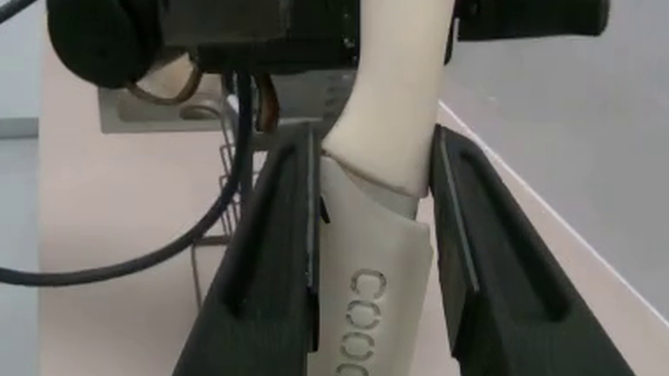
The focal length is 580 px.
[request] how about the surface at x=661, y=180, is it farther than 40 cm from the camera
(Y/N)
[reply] Y
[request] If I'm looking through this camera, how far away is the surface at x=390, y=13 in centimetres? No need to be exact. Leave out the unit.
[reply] 11
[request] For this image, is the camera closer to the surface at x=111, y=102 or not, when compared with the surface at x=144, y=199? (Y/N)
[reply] N
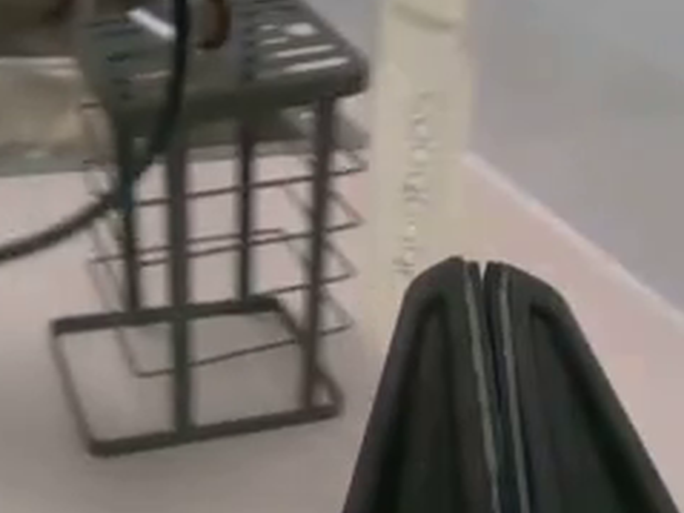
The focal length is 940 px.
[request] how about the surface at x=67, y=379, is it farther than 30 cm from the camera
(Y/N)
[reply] Y
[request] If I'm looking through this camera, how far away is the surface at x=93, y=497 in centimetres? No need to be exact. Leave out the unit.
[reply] 50
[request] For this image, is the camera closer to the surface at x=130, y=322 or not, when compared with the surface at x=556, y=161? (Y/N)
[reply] Y
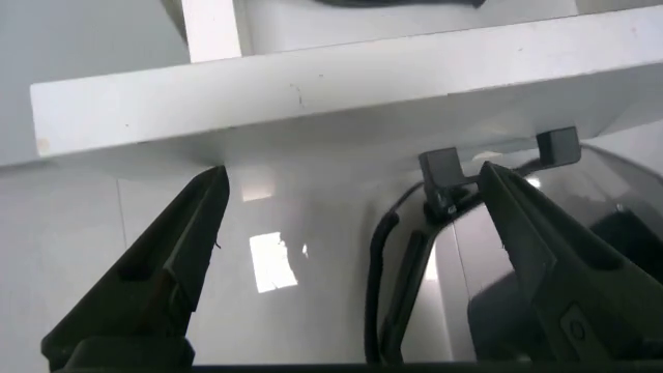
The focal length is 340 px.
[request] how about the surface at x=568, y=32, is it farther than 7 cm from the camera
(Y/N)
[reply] Y
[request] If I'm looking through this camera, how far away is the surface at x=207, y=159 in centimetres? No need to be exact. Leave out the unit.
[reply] 12
